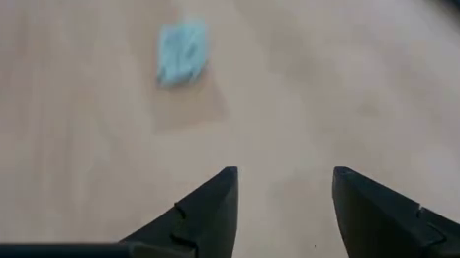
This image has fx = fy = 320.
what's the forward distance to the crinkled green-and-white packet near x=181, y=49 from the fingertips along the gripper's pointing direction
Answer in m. The crinkled green-and-white packet near x=181, y=49: 0.135 metres.
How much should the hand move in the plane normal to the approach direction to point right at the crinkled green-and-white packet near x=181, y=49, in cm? Shift 6.2 centimetres left and 2.7 centimetres up.
